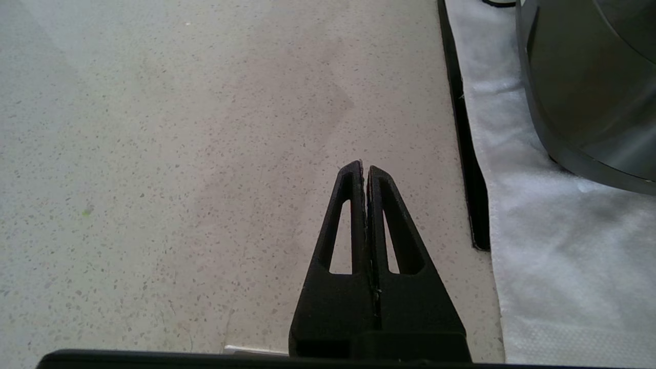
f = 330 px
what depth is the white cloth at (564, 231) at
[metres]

0.313 metres.

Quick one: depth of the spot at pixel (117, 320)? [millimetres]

290 millimetres.

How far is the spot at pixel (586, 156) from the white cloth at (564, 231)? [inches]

2.9 inches.

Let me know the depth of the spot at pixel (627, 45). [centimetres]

23.3 centimetres.

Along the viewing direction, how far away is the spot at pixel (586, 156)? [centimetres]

31.1 centimetres.

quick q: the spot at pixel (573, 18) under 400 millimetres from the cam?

Yes.

